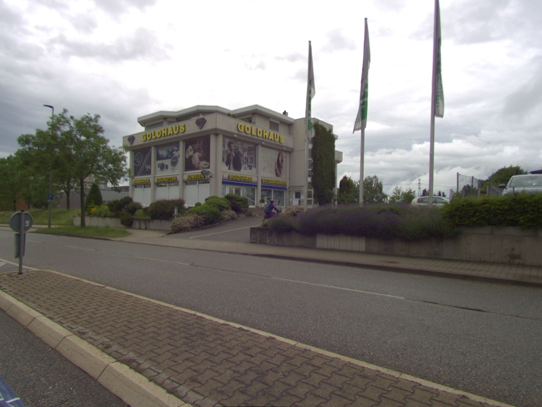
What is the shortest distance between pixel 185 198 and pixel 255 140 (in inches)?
384

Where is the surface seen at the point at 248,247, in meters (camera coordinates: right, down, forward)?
(-0.99, 1.81, 14.42)

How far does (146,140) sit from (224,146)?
11.3 m

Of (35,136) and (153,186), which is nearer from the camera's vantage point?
(35,136)

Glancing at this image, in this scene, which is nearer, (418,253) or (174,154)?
(418,253)

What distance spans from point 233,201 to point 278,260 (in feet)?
59.6

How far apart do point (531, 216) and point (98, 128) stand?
2466 cm

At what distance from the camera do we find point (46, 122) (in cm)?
2283

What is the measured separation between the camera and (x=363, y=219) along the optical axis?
12052 mm

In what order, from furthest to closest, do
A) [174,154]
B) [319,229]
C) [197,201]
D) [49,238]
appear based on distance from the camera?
[174,154] > [197,201] > [49,238] > [319,229]

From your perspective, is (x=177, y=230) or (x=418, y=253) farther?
(x=177, y=230)

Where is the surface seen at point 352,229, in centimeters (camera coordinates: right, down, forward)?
(290, 90, 1219)

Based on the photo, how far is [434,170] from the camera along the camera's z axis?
39.2ft

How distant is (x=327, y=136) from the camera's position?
145 ft

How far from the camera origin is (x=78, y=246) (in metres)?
15.5

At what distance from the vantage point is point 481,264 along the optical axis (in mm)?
9671

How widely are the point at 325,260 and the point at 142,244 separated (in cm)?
1029

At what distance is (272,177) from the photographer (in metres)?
40.3

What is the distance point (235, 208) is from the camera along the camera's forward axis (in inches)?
1145

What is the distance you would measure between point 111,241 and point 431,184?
53.4ft

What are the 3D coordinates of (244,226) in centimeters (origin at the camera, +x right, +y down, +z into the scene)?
(-190, 156, 2389)

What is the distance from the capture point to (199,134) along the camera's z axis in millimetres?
33536

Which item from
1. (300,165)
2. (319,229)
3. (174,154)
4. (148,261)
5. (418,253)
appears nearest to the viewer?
(148,261)
